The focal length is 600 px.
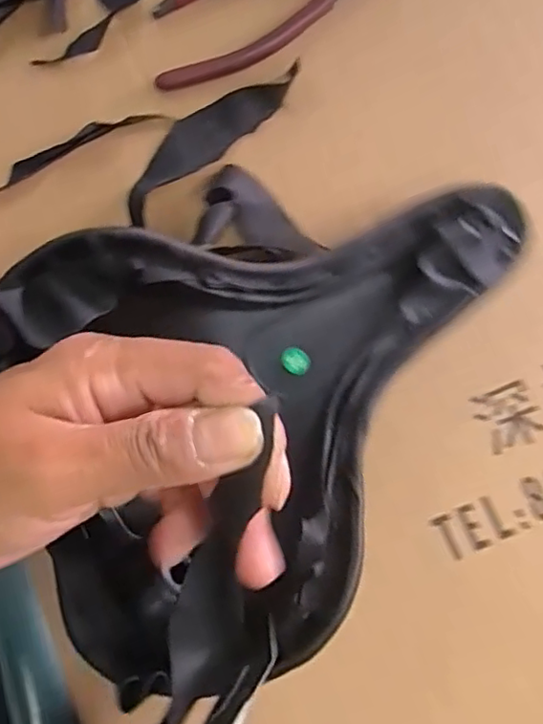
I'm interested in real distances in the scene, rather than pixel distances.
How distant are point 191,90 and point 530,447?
9.22 inches

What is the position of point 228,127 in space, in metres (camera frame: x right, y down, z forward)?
(-0.023, -0.118, 0.288)

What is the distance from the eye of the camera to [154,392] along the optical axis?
16.6 centimetres

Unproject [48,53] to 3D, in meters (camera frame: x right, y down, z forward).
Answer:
(-0.115, -0.159, 0.275)

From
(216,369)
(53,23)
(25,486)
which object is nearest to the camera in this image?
(25,486)

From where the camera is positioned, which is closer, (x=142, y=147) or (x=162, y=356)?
(x=162, y=356)

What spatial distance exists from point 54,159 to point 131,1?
0.320 ft

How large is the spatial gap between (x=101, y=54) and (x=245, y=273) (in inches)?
5.88

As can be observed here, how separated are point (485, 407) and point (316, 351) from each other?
0.319 feet

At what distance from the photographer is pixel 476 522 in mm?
295

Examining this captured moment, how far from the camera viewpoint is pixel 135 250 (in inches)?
8.32

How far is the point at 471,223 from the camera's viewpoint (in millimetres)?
268

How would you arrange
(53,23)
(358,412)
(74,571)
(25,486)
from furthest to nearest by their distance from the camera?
(53,23), (358,412), (74,571), (25,486)

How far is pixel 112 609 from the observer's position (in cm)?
21.4

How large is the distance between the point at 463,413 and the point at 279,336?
0.343ft

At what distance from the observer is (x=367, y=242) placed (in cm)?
25.7

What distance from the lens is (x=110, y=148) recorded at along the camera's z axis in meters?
0.277

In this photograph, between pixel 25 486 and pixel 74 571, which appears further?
pixel 74 571

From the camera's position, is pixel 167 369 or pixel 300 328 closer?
pixel 167 369

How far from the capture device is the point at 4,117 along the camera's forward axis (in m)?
0.265

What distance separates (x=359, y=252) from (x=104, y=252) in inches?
4.24

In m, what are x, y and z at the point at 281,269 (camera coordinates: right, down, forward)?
(0.002, -0.039, 0.245)

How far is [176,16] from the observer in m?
0.290
